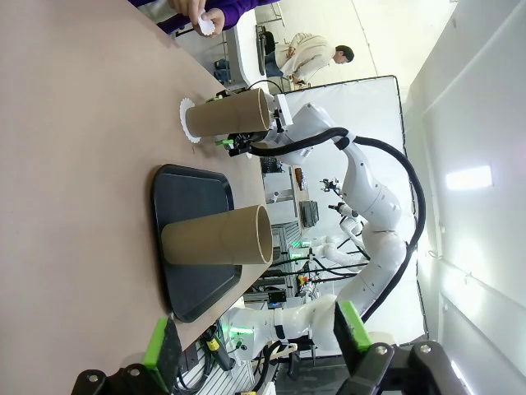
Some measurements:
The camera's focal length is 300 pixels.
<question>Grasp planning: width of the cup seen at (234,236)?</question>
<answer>7.1 centimeters</answer>
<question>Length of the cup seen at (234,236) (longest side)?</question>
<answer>About 16.7 centimeters.</answer>
